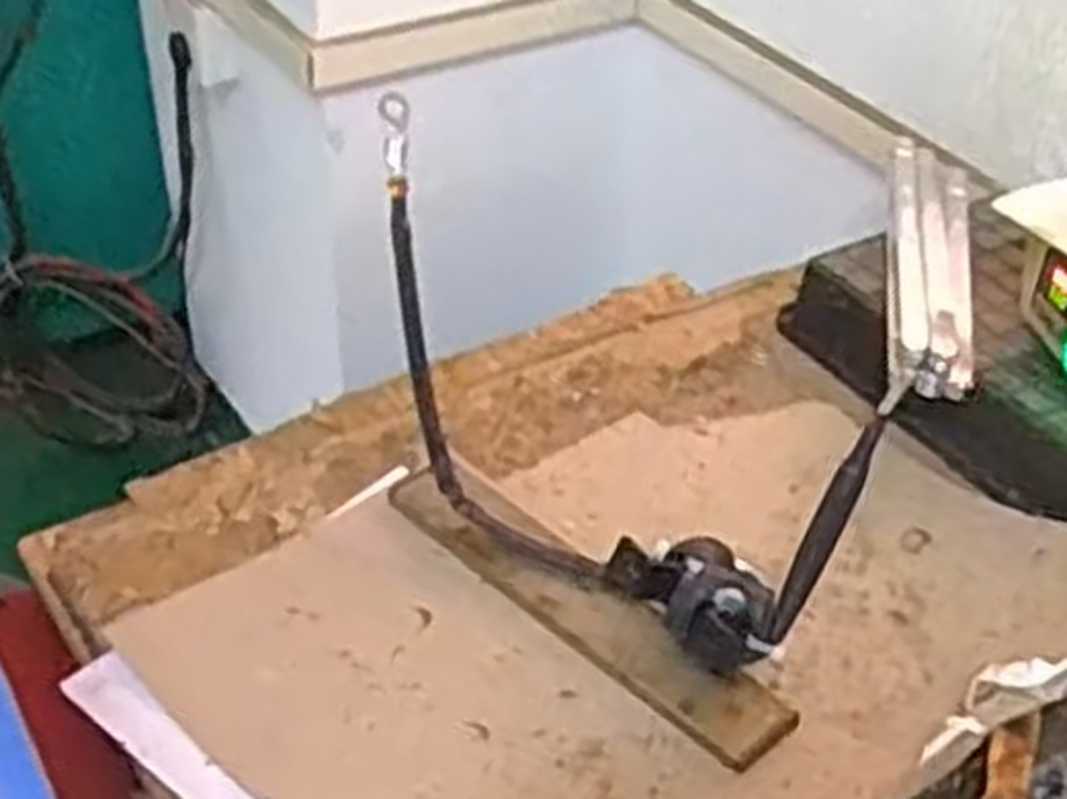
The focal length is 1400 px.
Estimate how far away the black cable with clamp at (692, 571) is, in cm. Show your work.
Edges: (376, 103), (879, 437)
Actual size ≈ 34.9 cm
Size in pixels = √((879 − 376)² + (437 − 103)²) = 604 px
Depth = focal length × actual size / size in pixels = 1400 × 34.9 / 604 = 80.9 cm
